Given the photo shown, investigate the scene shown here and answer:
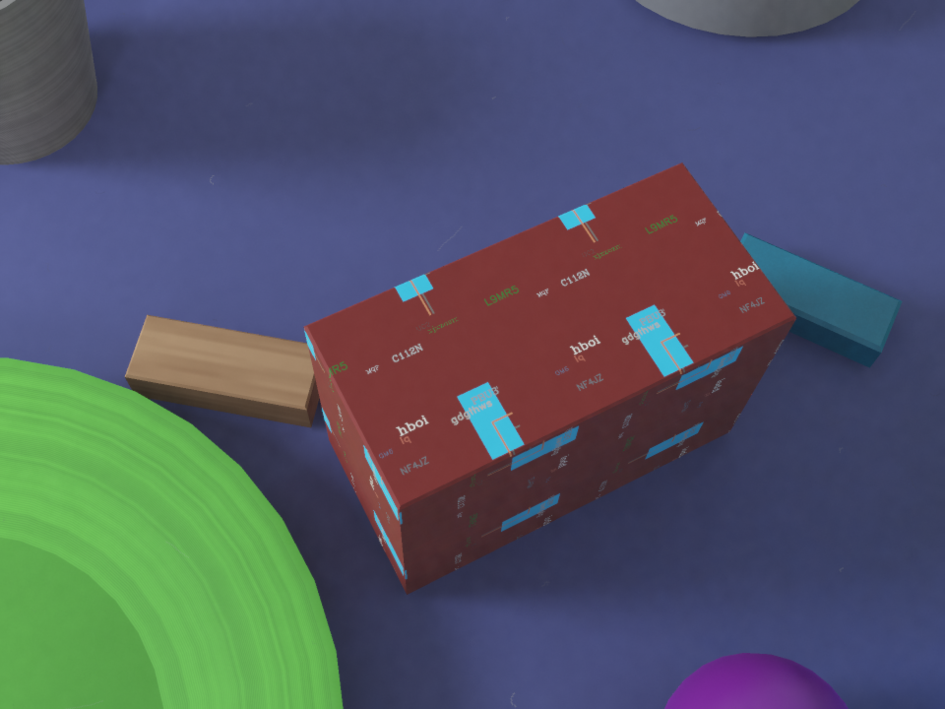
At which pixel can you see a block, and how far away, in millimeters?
(224, 371), 379 millimeters

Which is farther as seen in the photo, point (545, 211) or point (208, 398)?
point (545, 211)

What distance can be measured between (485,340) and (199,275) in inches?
5.83

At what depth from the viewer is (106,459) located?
1.199 feet

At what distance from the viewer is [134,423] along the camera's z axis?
1.200ft

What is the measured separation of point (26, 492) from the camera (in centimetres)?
36.6

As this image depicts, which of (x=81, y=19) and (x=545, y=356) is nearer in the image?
(x=545, y=356)

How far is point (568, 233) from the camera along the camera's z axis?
32.8cm

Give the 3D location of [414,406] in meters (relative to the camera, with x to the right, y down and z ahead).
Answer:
(-0.015, 0.014, 0.302)

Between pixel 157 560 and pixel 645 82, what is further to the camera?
pixel 645 82

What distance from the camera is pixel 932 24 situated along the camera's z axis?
18.86 inches

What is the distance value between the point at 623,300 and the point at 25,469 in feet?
0.657

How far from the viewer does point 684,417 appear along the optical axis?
347 mm

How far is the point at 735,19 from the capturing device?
460mm

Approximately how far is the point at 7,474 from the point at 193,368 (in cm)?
6.8

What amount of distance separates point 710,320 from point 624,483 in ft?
0.273

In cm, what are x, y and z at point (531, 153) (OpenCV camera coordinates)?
(2.3, -7.9, 44.3)

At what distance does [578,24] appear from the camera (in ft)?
1.555
